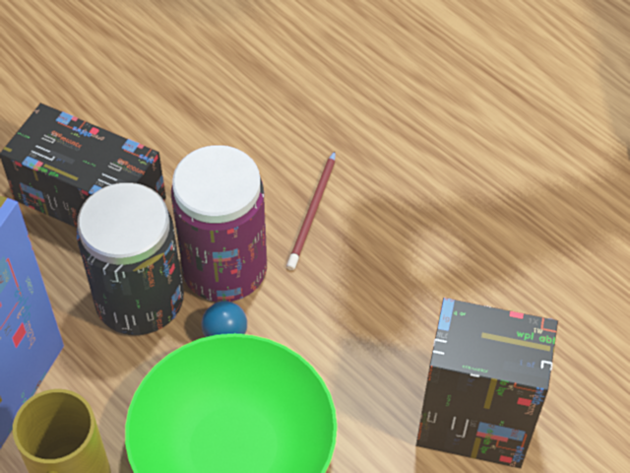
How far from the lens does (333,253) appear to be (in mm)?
1245

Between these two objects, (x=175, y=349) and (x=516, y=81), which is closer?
(x=175, y=349)

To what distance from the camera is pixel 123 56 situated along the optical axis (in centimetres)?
138.6

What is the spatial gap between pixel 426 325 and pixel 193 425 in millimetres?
239

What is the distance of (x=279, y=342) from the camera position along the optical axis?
46.85 inches

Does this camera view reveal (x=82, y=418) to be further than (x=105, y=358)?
No

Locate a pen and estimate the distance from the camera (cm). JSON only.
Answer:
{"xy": [311, 213], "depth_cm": 126.2}

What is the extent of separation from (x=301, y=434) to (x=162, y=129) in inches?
15.04

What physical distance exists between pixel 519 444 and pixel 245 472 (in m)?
0.239

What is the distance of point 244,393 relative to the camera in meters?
1.154

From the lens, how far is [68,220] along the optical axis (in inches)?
49.38

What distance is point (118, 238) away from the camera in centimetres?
108.9

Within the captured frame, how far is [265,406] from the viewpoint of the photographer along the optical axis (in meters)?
1.148

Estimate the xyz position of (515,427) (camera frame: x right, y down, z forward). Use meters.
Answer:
(0.167, 0.159, 1.058)

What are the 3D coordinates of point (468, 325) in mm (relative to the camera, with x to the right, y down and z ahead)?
(124, 72, 1026)

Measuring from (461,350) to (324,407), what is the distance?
159 mm

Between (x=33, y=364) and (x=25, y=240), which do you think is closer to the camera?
(x=25, y=240)

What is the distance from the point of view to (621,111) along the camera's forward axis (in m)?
1.348

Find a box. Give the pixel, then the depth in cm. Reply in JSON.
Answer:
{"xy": [73, 163], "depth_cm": 120.7}
